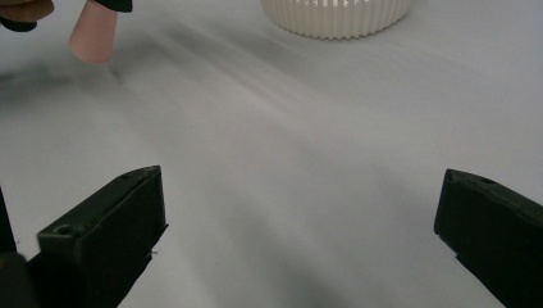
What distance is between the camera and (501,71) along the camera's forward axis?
0.191m

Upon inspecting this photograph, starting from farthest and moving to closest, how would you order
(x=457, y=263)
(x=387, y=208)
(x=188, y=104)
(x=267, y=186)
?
1. (x=188, y=104)
2. (x=267, y=186)
3. (x=387, y=208)
4. (x=457, y=263)

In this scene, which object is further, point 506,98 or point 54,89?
point 54,89

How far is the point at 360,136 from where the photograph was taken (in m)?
0.180

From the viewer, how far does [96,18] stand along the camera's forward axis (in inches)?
8.13

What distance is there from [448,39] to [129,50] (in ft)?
0.990

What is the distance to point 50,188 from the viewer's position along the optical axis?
0.200 meters

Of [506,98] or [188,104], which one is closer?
[506,98]

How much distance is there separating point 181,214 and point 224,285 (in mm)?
51

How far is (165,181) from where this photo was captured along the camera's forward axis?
0.186 metres

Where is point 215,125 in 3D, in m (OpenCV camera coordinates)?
(-0.041, -0.021, 0.208)

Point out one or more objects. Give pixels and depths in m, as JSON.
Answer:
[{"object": "basket", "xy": [336, 16], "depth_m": 0.220}]

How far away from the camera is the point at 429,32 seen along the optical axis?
22.8cm

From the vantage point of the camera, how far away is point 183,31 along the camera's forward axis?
29.7 cm

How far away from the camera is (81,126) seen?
23.5 centimetres

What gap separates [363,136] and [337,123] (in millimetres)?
20

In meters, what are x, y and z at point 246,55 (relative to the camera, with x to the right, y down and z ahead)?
(-0.022, -0.089, 0.253)

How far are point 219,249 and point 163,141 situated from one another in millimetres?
98
